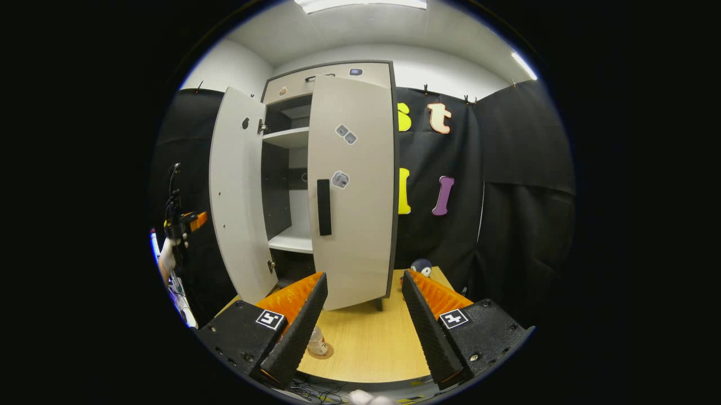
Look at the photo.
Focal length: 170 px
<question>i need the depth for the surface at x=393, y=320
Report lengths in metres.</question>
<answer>0.554 m.</answer>
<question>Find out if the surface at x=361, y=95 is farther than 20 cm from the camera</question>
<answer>Yes.</answer>
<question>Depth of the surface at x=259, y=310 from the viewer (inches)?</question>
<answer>2.6 in.</answer>
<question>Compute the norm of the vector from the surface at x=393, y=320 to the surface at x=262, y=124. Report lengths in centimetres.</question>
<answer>101.8 cm.</answer>
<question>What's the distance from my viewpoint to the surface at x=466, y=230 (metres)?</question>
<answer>1.030 m.</answer>
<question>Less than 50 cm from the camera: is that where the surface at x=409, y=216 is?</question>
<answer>No.</answer>
